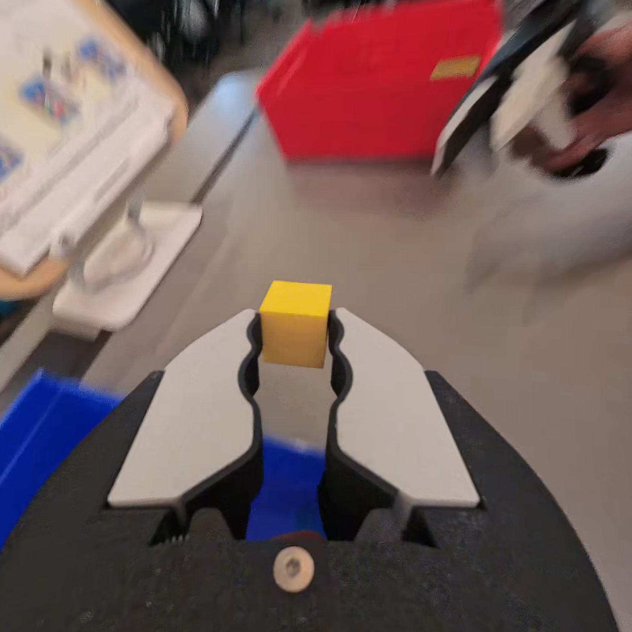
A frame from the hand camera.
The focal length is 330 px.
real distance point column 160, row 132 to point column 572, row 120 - 41.2 cm
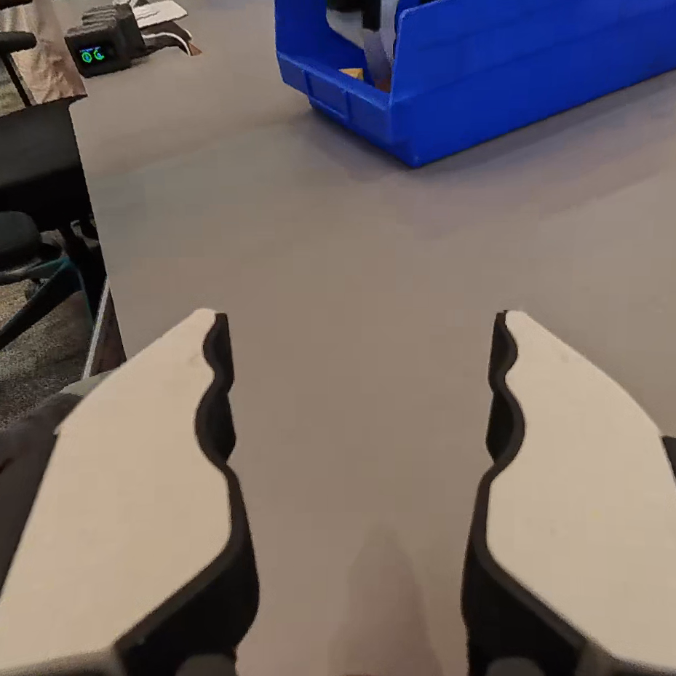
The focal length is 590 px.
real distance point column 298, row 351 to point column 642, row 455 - 21.7 cm
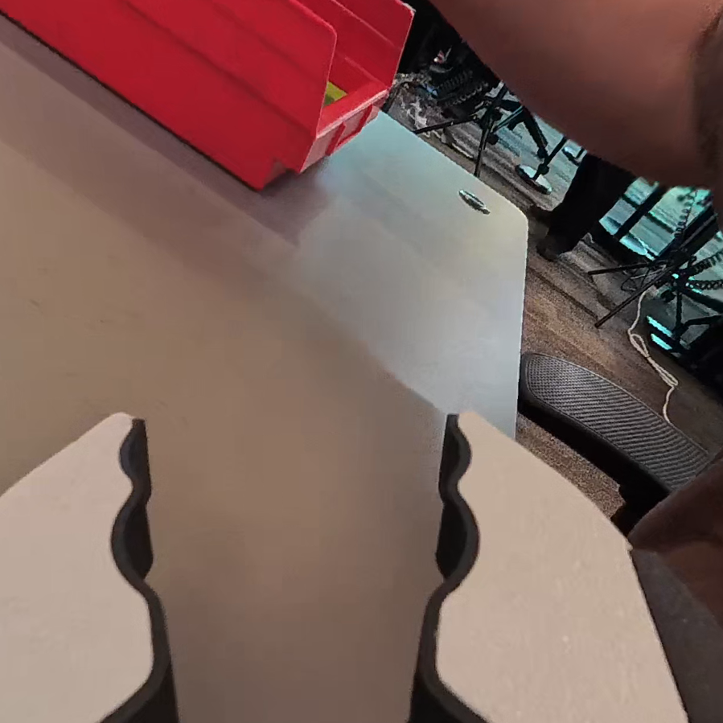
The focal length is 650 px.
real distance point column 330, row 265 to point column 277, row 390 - 13.9 cm
